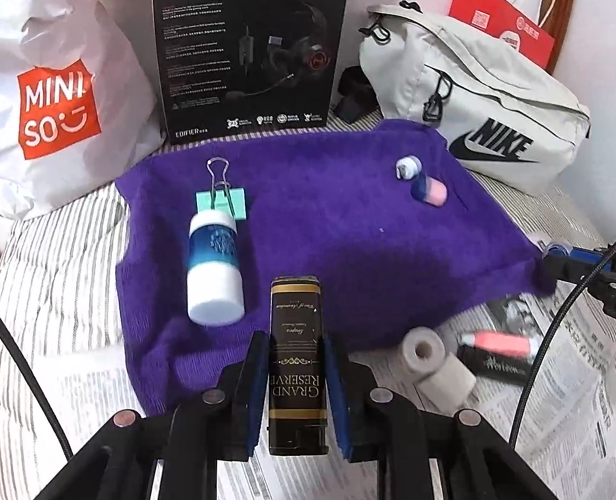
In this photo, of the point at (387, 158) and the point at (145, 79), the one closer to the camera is the point at (145, 79).
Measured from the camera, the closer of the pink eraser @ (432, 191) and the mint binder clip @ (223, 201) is the mint binder clip.
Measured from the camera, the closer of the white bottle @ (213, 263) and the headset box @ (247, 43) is the white bottle.
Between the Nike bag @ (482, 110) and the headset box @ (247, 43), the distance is 28.6 centimeters.
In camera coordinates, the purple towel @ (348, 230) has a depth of 25.4 centimeters.
